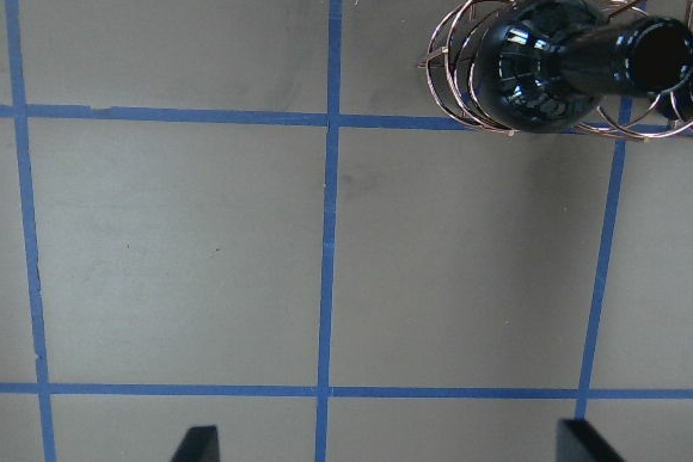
Where does the wine bottle at (551, 56) sit laterally compared with the fingertips? Tell me briefly.
Something like 0.085 meters to the right.
Compute the up-down displacement of the wine bottle at (551, 56) from the gripper's pointing axis in the tool frame. Answer in a sentence.
Jog 0.130 meters up.
Would a 0.2 meters advance of the TCP along its approach vector fall short of the wine bottle at (551, 56)?
nope
